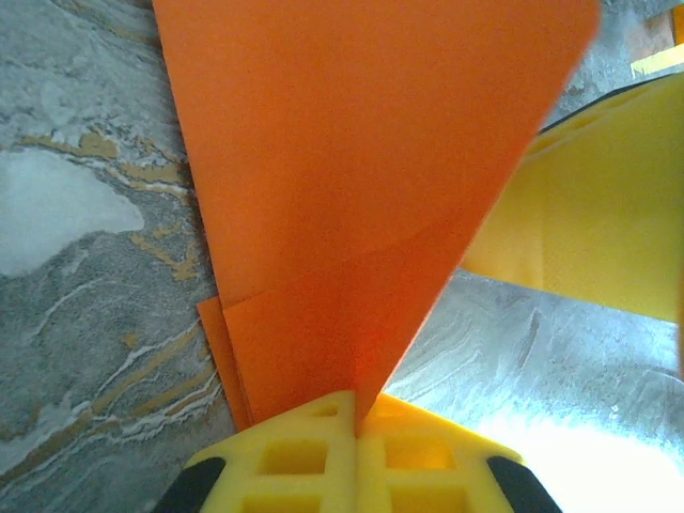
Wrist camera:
Give the depth of the grey marble table seen at column 86, row 246 relative to the camera. Tell me briefly.
Looks like 2.7 in.
Determine the distance from the folded orange paper sheet seen at column 353, row 161 to the grey marble table seen at column 86, row 246. Tell me briefly.
About 2.0 in apart.
What is the distance between the spot at column 479, row 354 and the spot at column 487, row 399, measured point to point? Tell me briefly.
Looks like 0.6 in.
